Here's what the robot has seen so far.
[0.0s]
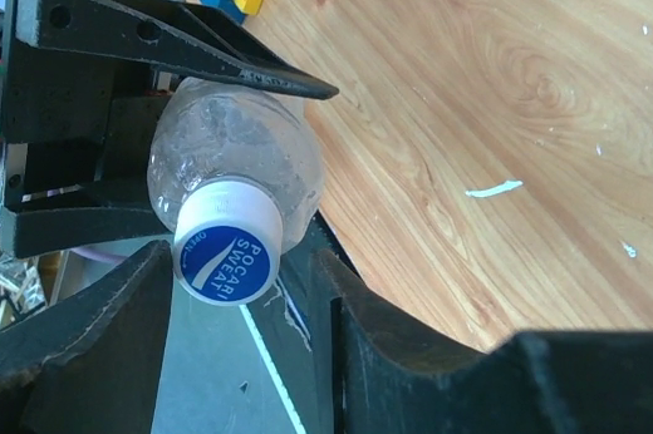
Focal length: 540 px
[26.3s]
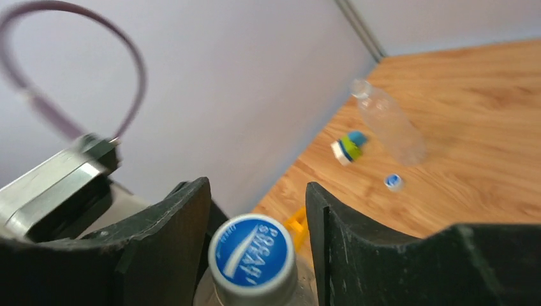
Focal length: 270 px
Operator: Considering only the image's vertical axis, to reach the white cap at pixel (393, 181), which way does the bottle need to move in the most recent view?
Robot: down
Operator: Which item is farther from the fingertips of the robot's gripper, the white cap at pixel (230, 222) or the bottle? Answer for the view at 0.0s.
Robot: the bottle
